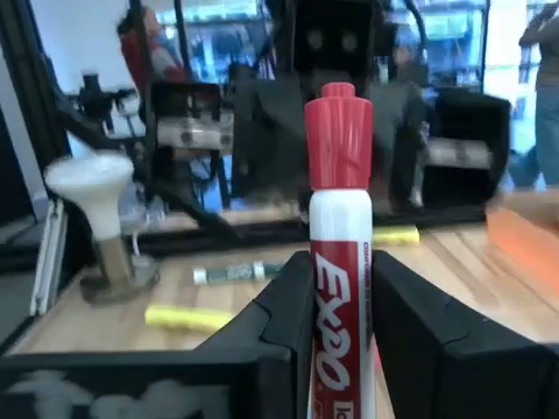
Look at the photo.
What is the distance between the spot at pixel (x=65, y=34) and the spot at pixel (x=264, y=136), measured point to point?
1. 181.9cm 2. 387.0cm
2
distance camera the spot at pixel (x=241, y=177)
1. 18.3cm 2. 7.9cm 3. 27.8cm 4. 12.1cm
1
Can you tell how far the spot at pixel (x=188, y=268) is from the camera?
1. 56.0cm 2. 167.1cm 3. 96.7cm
1
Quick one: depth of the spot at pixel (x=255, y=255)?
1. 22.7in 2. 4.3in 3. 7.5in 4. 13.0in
1
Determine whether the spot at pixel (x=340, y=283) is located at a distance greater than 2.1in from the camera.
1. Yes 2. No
1
